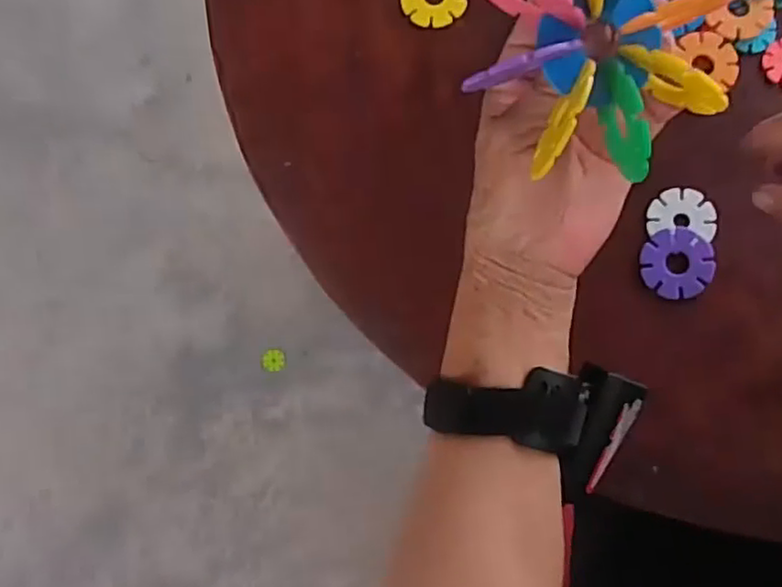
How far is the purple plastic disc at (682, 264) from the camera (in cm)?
39.5
